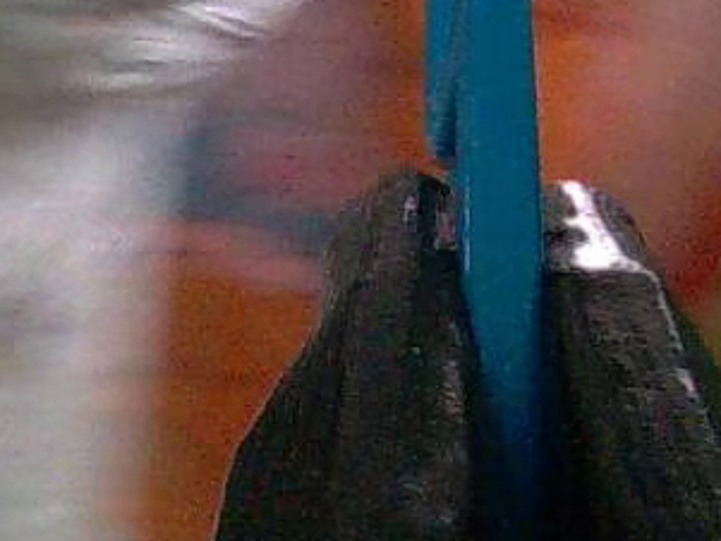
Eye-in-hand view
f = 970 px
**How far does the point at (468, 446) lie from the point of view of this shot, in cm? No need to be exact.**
Estimated at 6cm.

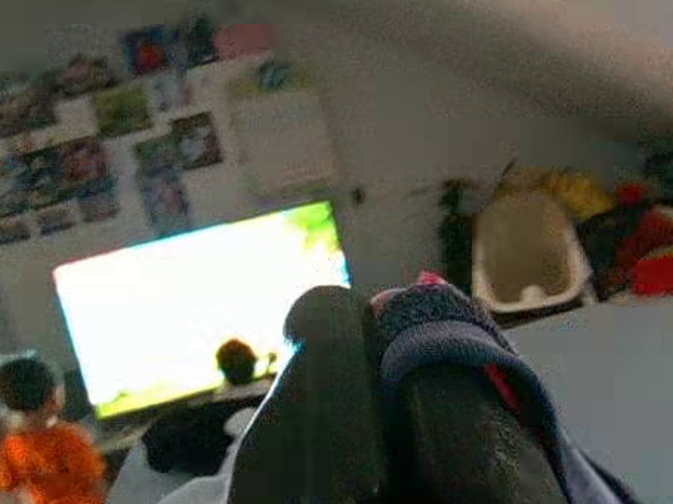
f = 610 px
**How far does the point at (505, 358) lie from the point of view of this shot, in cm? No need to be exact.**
Estimated at 7cm.

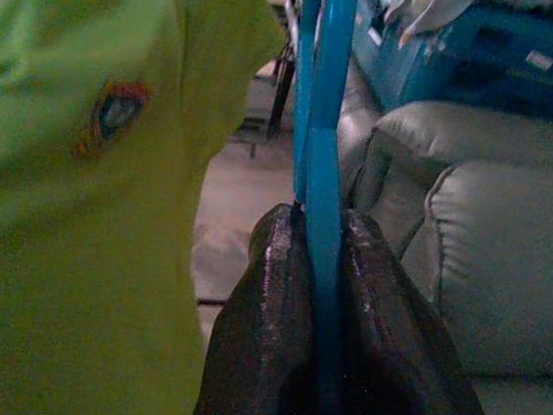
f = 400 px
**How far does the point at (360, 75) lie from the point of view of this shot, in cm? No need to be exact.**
Estimated at 89cm.

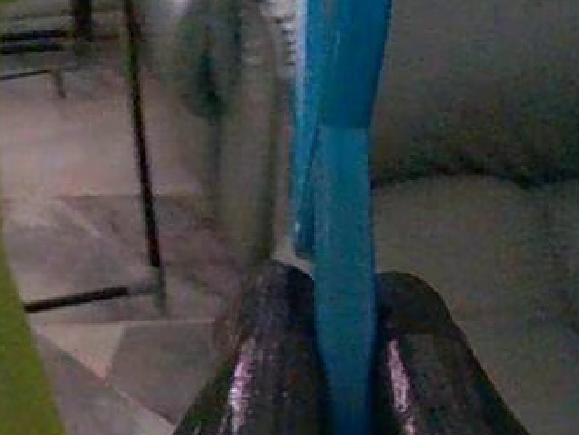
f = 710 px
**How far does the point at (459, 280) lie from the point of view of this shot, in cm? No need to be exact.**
Estimated at 54cm.

